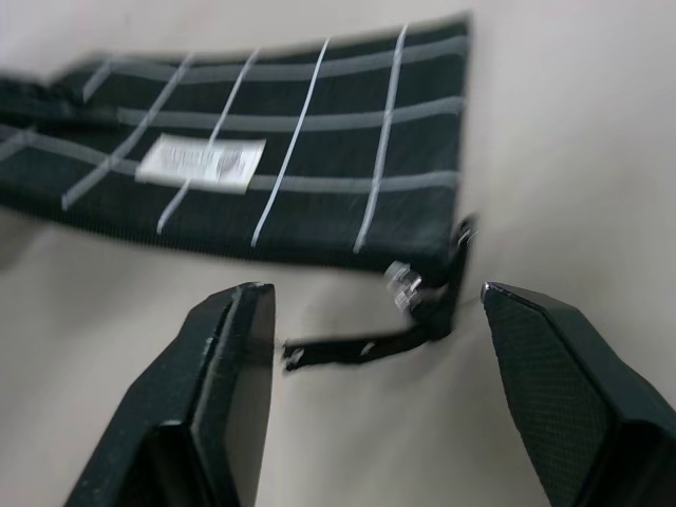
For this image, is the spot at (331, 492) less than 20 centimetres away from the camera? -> yes
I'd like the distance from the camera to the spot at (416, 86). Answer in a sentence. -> Looking through the camera, the spot at (416, 86) is about 17 centimetres away.
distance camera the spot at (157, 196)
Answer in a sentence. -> Relative to the camera, the spot at (157, 196) sits at a depth of 17 centimetres.
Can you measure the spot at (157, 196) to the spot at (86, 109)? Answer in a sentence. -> The spot at (86, 109) lies at a distance from the spot at (157, 196) of about 8 centimetres.
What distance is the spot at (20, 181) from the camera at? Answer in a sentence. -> The spot at (20, 181) appears at a camera distance of 18 centimetres.
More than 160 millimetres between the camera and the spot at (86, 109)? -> yes
